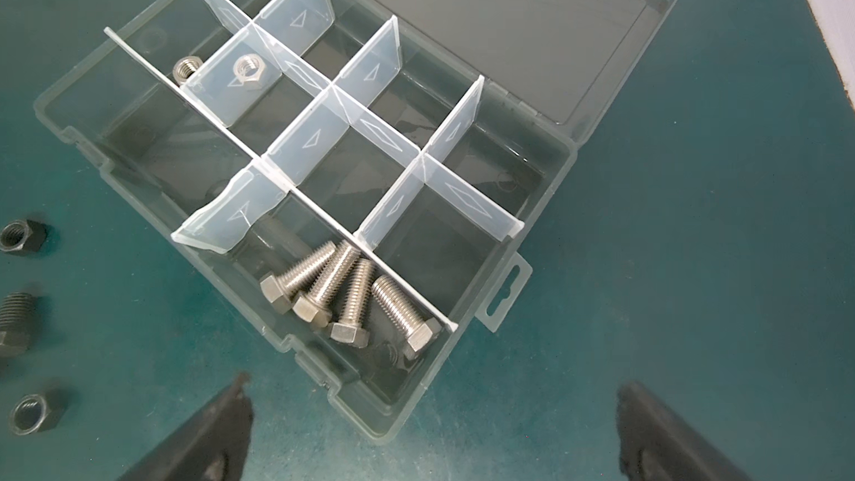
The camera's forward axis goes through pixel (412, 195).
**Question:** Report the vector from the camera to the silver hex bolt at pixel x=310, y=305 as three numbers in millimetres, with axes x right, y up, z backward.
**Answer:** (-75, -66, -234)

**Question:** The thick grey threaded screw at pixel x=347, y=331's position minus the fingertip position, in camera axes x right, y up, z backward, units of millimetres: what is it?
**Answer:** (-50, -30, -137)

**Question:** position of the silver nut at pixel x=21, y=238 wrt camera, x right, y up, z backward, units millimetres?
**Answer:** (-288, -30, -262)

